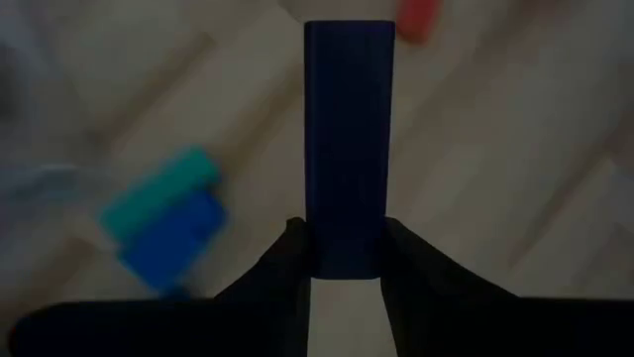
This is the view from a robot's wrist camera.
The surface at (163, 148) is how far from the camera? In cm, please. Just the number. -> 21.6
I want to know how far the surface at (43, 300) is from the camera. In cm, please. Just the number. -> 20.5
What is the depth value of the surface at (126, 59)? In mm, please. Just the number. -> 213
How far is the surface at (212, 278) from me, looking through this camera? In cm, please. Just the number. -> 21.9
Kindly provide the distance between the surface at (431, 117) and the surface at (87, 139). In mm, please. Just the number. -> 240
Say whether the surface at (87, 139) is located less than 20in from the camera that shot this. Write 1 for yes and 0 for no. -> 1
